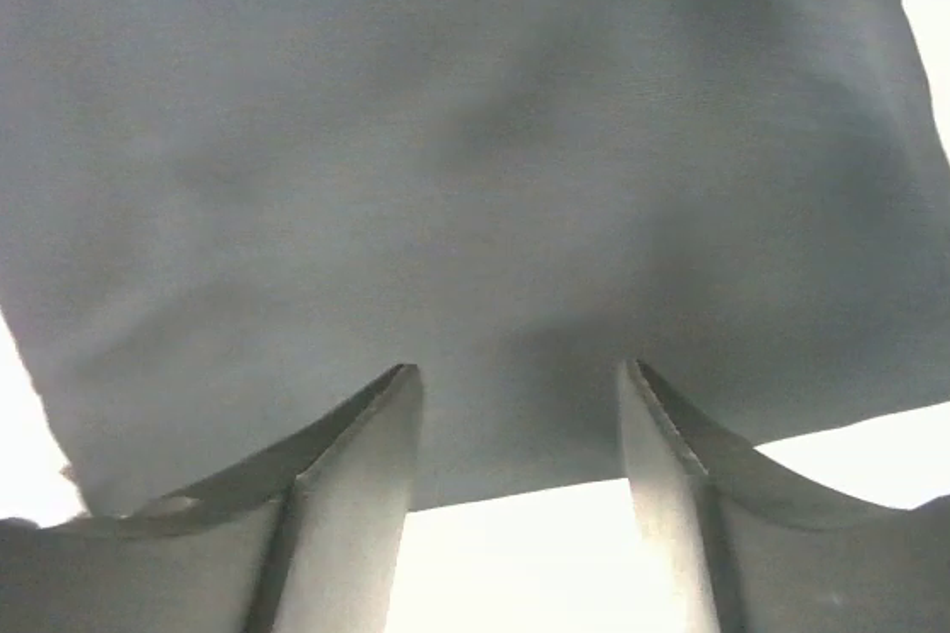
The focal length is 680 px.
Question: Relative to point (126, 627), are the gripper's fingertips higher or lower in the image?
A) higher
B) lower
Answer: A

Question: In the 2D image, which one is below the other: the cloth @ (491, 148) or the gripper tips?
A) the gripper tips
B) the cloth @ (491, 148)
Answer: A

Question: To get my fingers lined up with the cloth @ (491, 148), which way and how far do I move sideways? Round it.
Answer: left 1 centimeter

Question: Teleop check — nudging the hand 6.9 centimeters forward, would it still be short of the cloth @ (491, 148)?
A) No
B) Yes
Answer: B

